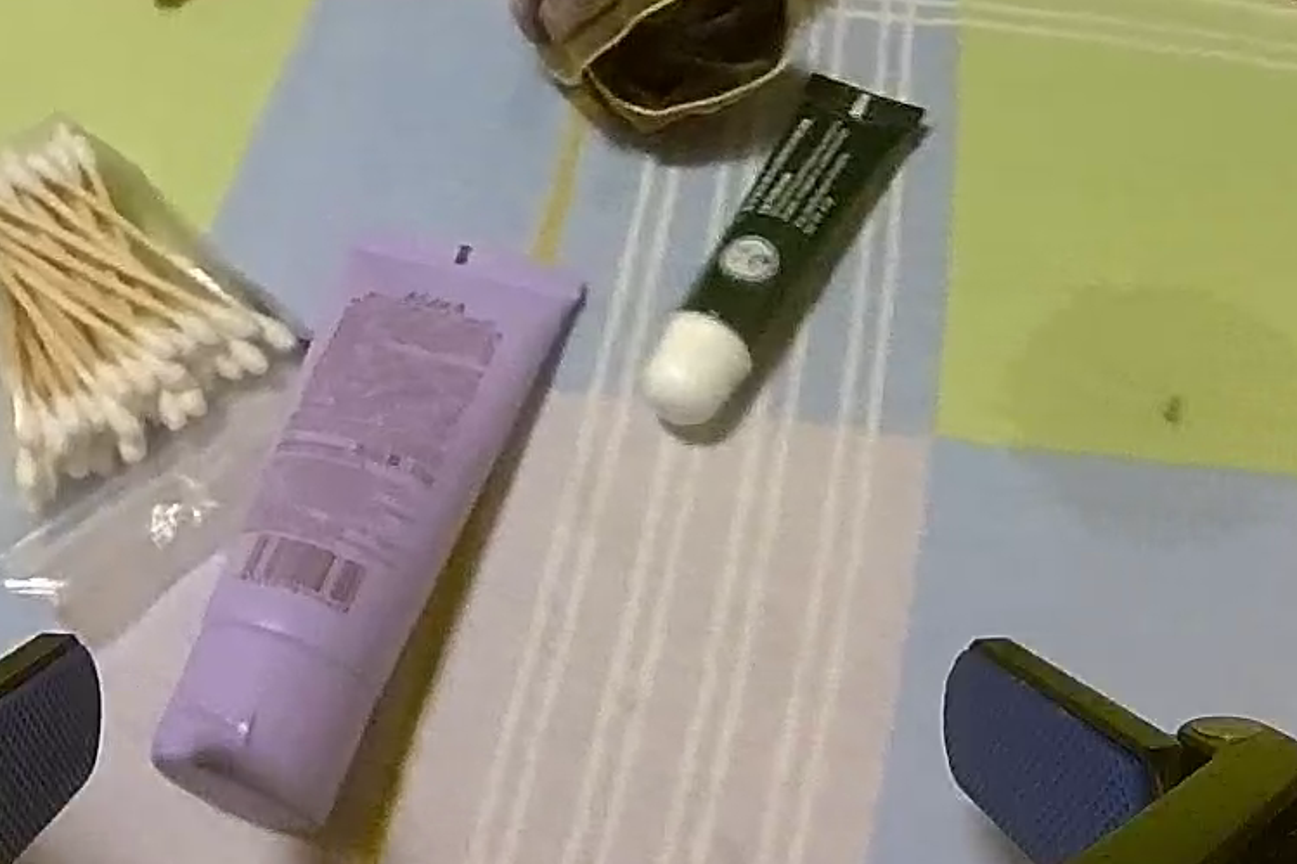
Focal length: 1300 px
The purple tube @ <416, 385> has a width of 3cm.
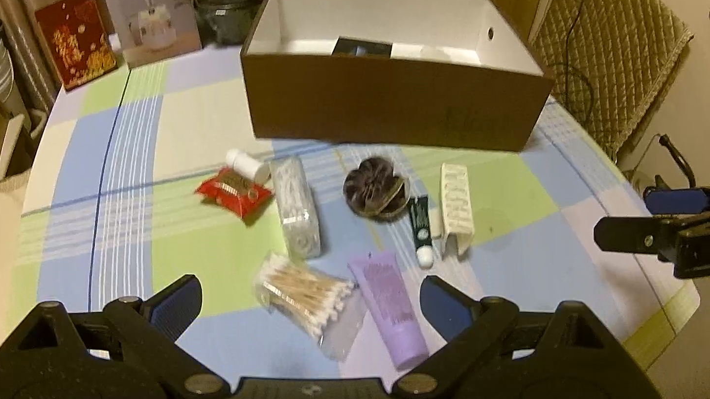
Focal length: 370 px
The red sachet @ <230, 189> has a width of 3cm.
